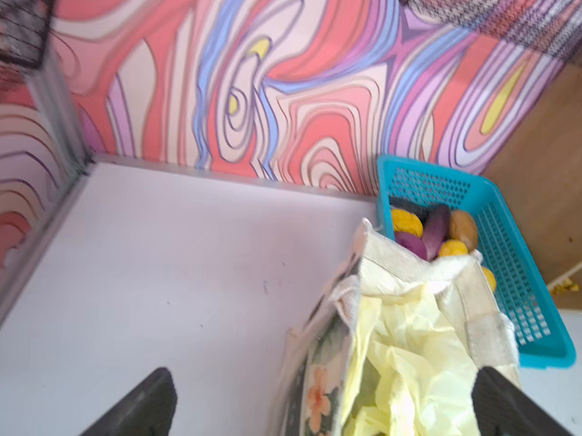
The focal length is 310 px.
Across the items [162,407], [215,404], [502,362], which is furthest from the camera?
[215,404]

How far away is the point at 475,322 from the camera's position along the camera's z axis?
24.5cm

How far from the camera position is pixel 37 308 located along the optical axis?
427 millimetres

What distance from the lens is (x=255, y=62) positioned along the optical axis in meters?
0.500

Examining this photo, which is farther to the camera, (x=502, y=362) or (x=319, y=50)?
(x=319, y=50)

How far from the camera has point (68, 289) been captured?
0.447 meters

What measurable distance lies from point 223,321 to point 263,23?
40.9 cm

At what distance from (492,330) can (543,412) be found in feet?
0.652

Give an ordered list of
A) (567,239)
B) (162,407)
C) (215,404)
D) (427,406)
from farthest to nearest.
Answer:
(567,239) > (215,404) > (427,406) > (162,407)

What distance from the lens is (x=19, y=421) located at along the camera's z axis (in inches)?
14.12

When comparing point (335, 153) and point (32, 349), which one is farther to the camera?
point (335, 153)

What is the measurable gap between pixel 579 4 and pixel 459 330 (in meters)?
0.513

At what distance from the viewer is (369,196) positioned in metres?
0.675

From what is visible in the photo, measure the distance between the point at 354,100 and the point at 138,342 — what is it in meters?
0.476

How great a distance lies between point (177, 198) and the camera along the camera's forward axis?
57.1 cm

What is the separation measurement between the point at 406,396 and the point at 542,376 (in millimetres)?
455

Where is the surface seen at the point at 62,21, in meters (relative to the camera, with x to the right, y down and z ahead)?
(-0.318, -0.260, 0.468)

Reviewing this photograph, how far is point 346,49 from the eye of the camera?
1.577 ft

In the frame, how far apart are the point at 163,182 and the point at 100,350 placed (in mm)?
280

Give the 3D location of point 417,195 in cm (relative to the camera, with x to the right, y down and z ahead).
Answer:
(26.6, -4.5, 61.8)

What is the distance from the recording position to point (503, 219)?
1.763 ft

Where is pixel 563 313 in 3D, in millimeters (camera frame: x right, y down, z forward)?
(536, 176, 553)

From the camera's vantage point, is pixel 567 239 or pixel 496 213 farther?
pixel 496 213
